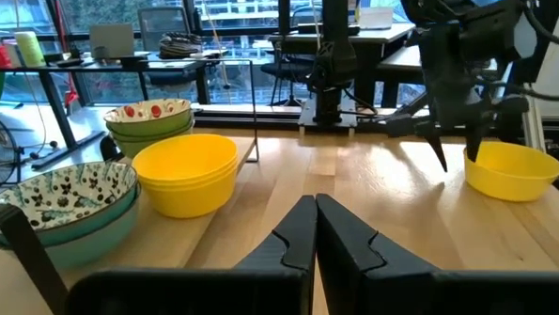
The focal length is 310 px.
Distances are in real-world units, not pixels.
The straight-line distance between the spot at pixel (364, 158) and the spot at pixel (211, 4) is 118.1 in.
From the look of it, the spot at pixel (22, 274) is 10.8 in from the camera.
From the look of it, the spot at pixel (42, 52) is 80.9 in from the camera.
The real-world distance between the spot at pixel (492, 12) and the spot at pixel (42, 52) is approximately 101.3 in.
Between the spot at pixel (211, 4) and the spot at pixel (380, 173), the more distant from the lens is the spot at pixel (211, 4).
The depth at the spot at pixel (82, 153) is 98.0 in.
